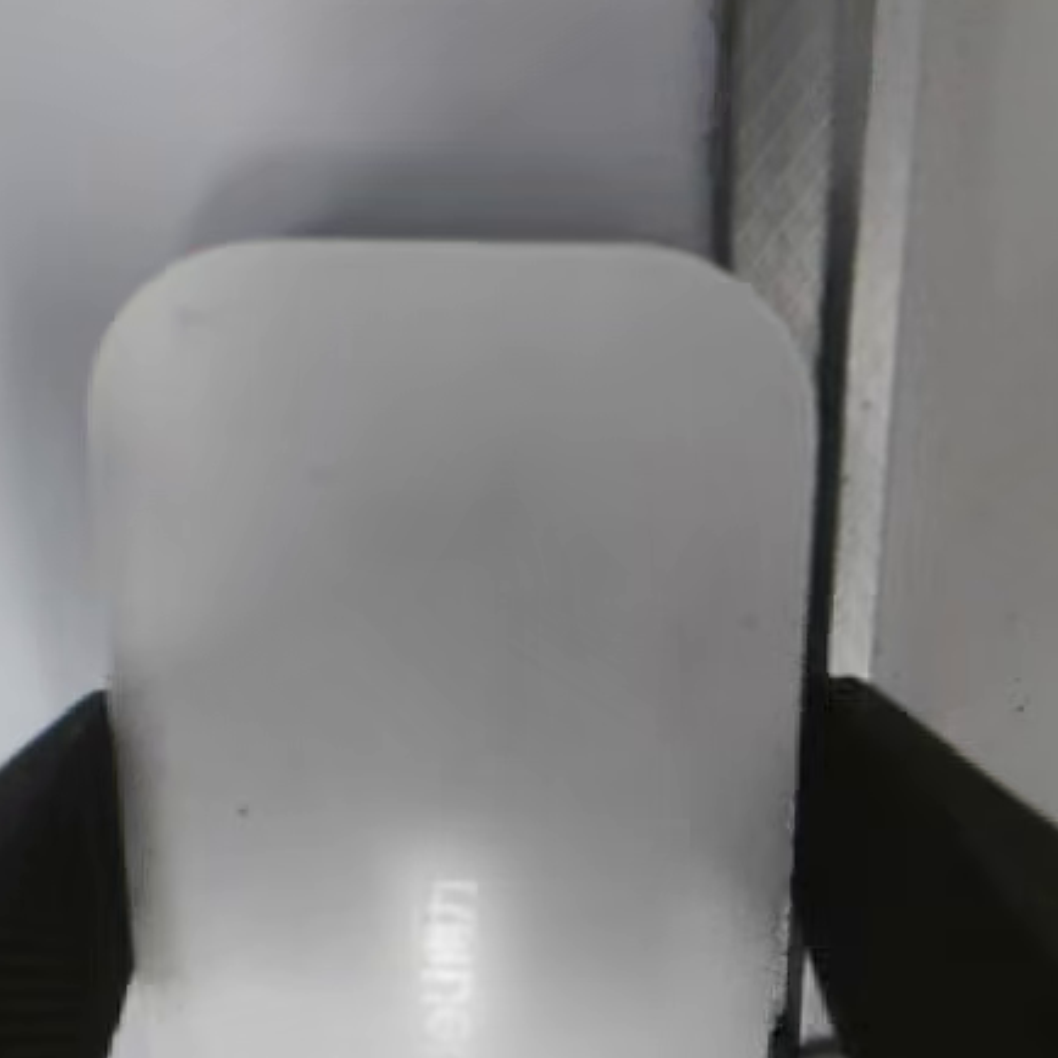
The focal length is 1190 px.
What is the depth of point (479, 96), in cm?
11.4
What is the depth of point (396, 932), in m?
0.109
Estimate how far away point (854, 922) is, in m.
0.104
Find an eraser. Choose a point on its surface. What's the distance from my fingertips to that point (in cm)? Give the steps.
Where the fingertips would meet: at (471, 762), depth ≈ 12.1 cm
Eraser: at (454, 581), depth ≈ 10.1 cm
Ahead = object depth − fingertip depth = 10.1 − 12.1 = -2.0 cm
Right of the fingertips ≈ -0.1 cm
Down from the fingertips ≈ -2.0 cm
Distance = √(ahead² + right² + down²) = √((-2.0)² + (-0.1)² + (-2.0)²) = 2.8 cm
